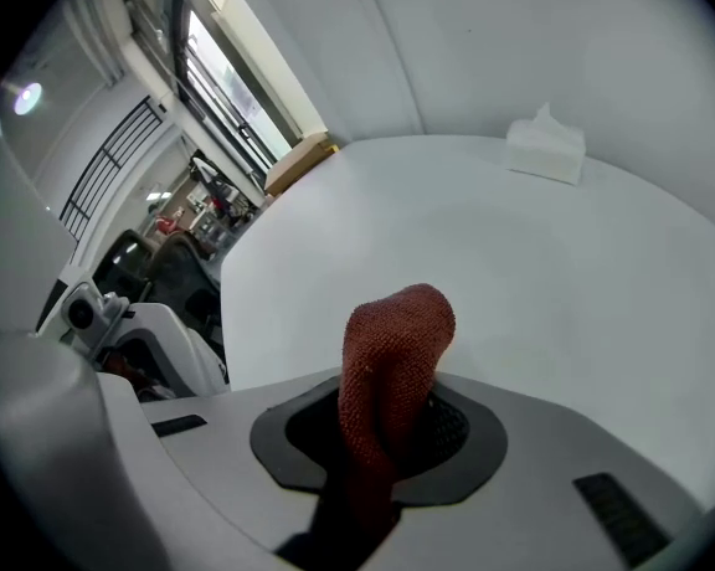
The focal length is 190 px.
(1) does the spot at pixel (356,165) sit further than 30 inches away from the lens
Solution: no
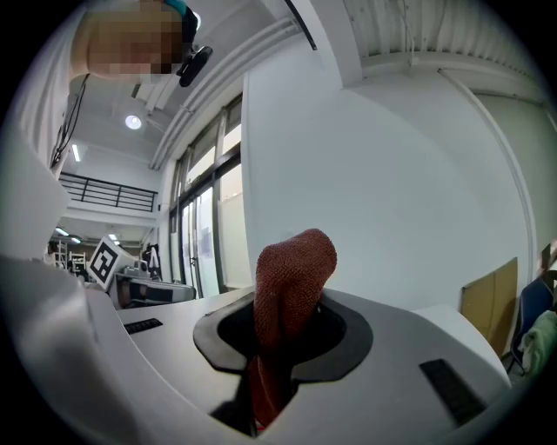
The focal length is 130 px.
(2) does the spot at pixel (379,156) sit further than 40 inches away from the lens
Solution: no
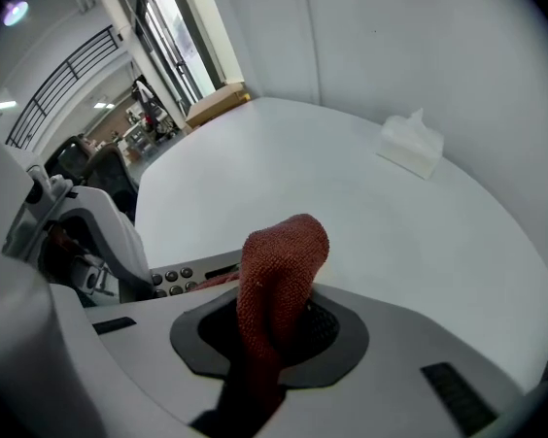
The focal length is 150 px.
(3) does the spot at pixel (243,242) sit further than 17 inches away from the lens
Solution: no
